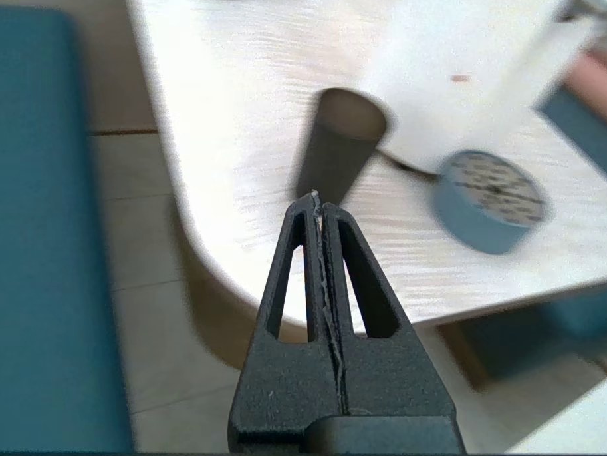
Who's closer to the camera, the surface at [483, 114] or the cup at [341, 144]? The cup at [341, 144]
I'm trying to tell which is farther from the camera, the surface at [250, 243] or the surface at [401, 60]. The surface at [401, 60]
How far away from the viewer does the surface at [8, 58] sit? 39.5 inches
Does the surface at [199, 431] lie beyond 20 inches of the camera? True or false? True
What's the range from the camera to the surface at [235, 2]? 30.8 inches
